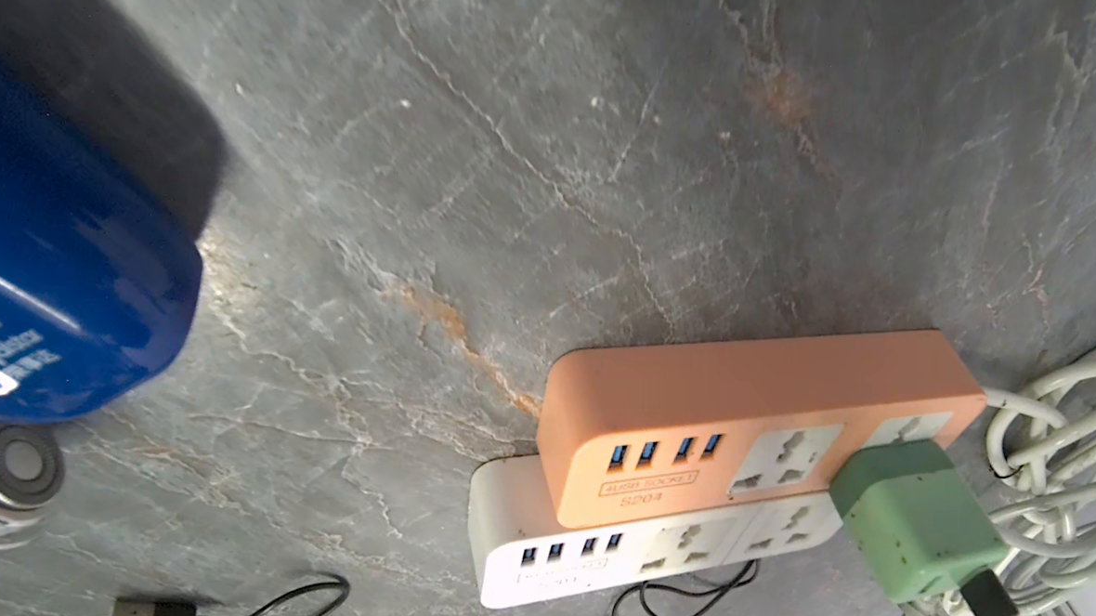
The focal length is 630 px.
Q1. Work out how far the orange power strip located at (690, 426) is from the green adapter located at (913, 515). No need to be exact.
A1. 90 mm

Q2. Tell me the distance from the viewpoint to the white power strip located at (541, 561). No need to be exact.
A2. 218 mm

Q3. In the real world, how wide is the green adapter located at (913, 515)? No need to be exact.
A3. 44 mm

